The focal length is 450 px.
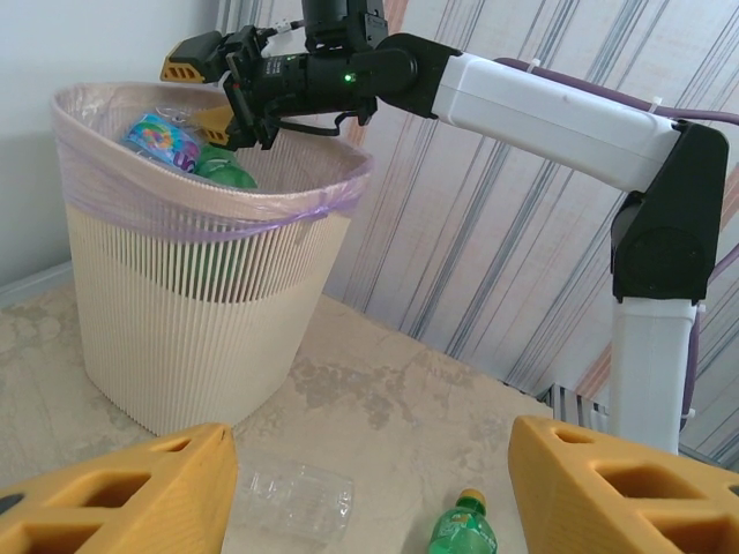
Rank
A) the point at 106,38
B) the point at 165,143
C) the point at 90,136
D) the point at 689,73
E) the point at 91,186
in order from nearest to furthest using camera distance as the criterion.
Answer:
the point at 90,136 → the point at 91,186 → the point at 165,143 → the point at 689,73 → the point at 106,38

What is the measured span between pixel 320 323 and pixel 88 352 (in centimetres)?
32.9

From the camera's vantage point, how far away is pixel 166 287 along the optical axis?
35.9 centimetres

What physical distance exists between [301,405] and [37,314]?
0.35 metres

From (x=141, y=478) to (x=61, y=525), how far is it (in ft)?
0.04

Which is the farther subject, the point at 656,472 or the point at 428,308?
the point at 428,308

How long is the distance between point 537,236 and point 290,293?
45.6 centimetres

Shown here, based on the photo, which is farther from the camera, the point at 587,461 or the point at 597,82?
the point at 597,82

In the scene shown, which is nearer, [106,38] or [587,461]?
[587,461]

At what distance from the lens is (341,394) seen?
60.1 cm

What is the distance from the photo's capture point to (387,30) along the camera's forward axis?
42.5cm

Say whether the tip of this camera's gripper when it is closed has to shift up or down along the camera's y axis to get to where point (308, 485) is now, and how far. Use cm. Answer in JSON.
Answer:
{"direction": "down", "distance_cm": 16.2}

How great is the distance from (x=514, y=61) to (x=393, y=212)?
0.41m

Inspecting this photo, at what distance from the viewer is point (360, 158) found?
0.48 metres

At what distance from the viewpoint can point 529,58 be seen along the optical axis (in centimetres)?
61.5

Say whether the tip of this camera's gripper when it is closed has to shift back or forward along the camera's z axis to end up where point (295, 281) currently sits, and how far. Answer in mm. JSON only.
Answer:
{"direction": "forward", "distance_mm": 293}

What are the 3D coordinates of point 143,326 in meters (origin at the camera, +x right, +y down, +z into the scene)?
(-0.193, 0.045, 0.391)

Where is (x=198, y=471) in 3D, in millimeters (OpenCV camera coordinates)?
(-28, 34, 76)

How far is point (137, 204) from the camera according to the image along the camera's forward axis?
0.33 metres

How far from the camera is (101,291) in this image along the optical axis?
15.94 inches

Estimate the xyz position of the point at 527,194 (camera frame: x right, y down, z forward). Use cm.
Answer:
(24.6, -12.0, 68.0)

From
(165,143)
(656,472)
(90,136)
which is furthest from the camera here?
(165,143)

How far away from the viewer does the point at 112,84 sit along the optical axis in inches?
15.89

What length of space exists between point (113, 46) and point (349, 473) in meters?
0.65

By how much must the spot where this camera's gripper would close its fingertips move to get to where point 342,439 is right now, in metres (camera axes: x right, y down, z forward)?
(-0.028, 0.163, 0.445)

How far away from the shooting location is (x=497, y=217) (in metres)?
0.71

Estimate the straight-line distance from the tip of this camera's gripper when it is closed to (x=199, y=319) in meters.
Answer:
0.31
